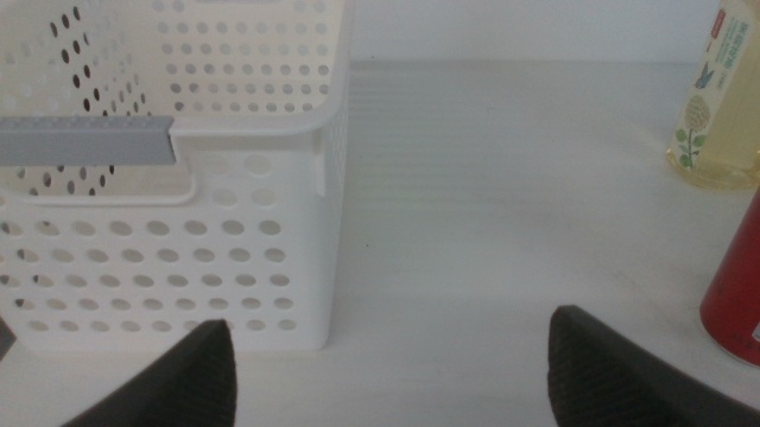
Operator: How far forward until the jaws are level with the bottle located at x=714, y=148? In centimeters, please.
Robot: 27.9 centimetres
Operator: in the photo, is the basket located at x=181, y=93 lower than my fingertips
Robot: no
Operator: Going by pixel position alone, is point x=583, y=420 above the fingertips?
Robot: no
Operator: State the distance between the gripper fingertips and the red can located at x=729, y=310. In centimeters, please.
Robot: 23.4 centimetres
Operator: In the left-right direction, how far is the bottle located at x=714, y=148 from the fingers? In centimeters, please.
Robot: right by 23.6 centimetres
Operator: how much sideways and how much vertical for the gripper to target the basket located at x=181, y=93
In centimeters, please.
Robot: left by 16.6 centimetres / up by 0.6 centimetres
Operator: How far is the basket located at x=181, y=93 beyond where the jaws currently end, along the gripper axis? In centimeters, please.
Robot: 34.7 centimetres
